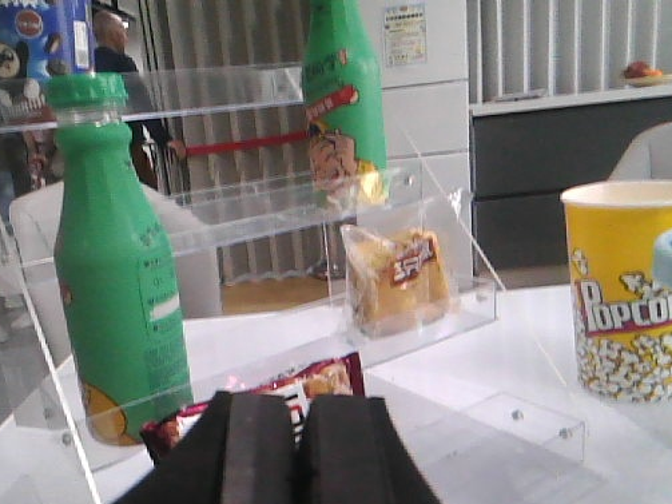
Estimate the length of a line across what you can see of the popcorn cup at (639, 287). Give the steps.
Physical span ~ 20.5 cm
Edges: (639, 181), (639, 401)
Span in the image = 401 - 181 = 220 px
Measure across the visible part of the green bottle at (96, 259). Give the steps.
Physical span ~ 6.3 cm
Edges: (57, 266), (170, 247)
Span in the image = sqrt((170 - 57)**2 + (266 - 247)**2) = 115 px
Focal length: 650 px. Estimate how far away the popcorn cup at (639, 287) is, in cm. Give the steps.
Distance from the camera = focal length * physical span / span in the image = 650 * 20.5 / 220 = 60.6 cm
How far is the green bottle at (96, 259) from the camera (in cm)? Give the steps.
Distance from the camera = focal length * physical span / span in the image = 650 * 6.3 / 115 = 35.6 cm
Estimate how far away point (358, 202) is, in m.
0.534
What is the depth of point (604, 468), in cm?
49.2
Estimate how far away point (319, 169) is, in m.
0.543
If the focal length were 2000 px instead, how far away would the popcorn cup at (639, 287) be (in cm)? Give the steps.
Distance from the camera = focal length * physical span / span in the image = 2000 * 20.5 / 220 = 186.4 cm
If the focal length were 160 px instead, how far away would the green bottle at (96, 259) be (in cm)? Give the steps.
Distance from the camera = focal length * physical span / span in the image = 160 * 6.3 / 115 = 8.8 cm
